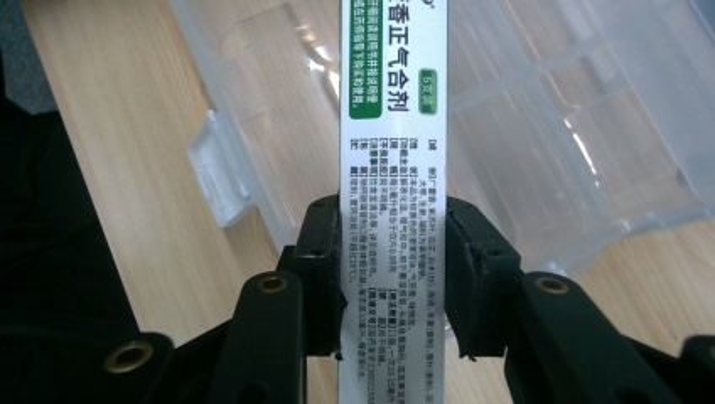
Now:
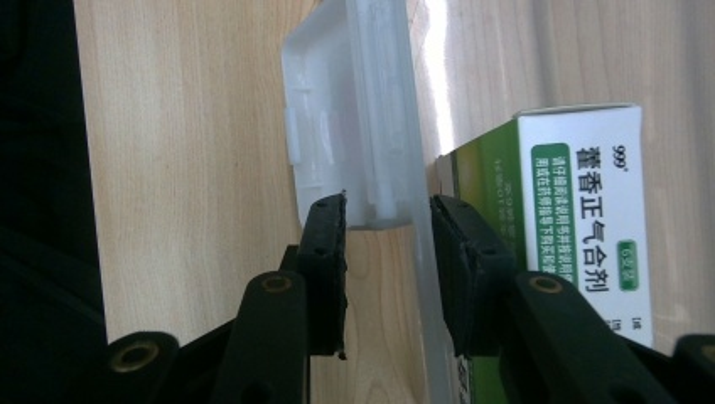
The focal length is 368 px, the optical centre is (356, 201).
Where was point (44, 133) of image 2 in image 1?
[64, 241]
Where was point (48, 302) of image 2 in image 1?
[92, 349]
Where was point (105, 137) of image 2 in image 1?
[113, 223]
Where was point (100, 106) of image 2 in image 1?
[105, 207]
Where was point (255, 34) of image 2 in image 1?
[183, 143]
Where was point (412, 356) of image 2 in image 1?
hidden
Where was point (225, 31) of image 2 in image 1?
[166, 146]
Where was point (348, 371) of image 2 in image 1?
hidden
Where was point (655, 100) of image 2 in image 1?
hidden
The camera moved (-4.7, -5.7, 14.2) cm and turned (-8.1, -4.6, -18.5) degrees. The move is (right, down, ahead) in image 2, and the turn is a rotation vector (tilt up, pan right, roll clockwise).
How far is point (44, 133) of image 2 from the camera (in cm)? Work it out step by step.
Match in image 1: (64, 241)
Lens distortion: small
With the camera's turn undone = (64, 241) rotated by (8.1, 4.6, 18.5) degrees = (116, 103)
Shift in x = 116 − 44 = 72 px
Pixels from centre = 116 − 356 = -240 px
Depth = (focal length × move right − pixels from centre × move ahead) / shift = (368 × (-4.7) − (-240) × 14.2) / 72 = (-1729.6 − (-3408)) / 72 = 1678.4 / 72 = 23.3 cm
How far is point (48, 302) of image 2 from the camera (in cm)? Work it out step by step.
Match in image 1: (92, 349)
Lens distortion: small
With the camera's turn undone = (92, 349) rotated by (8.1, 4.6, 18.5) degrees = (119, 208)
Shift in y = 208 − 302 = -94 px
Pixels from centre = 208 − 201 = 7 px
Depth = (focal length × move down − pixels from centre × move ahead) / shift = (368 × (-5.7) − 7 × 14.2) / (-94) = (-2097.6 − 99.4) / (-94) = -2197 / (-94) = 23.4 cm
